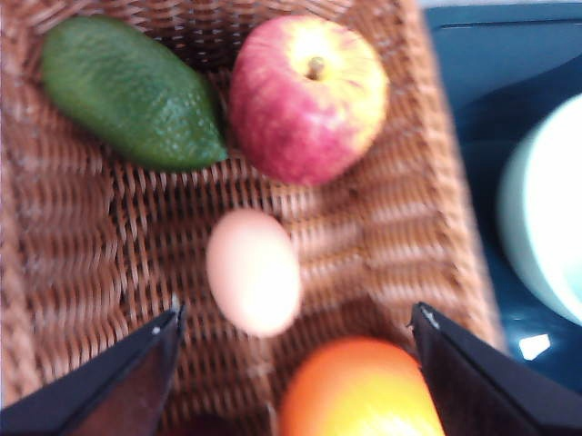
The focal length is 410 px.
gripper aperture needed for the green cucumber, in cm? About 4.7 cm across.
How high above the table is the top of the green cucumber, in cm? It reaches 6.6 cm.
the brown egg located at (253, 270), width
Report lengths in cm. The brown egg located at (253, 270): about 4.1 cm.
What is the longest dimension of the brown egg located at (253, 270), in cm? I'd say 5.8 cm.
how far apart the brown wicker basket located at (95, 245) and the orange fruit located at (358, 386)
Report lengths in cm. ~13.4 cm
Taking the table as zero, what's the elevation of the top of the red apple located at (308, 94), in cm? Its top is 8.1 cm up.
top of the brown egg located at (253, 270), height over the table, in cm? Its top is 5.1 cm up.
